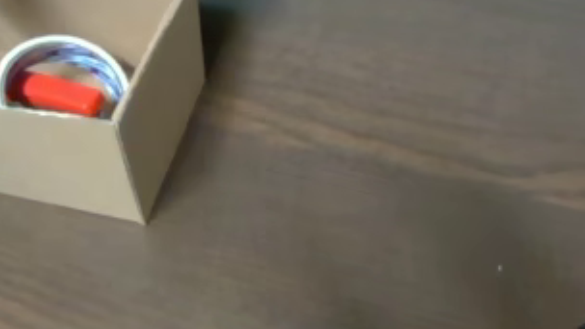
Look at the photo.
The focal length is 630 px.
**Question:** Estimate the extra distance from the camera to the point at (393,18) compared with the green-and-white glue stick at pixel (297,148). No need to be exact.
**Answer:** no green-and-white glue stick visible

**Question:** I want to know how far the wound roll is from the camera. No need to be exact.
**Answer:** 42 cm

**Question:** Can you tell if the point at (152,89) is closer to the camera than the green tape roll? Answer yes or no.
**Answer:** not in frame

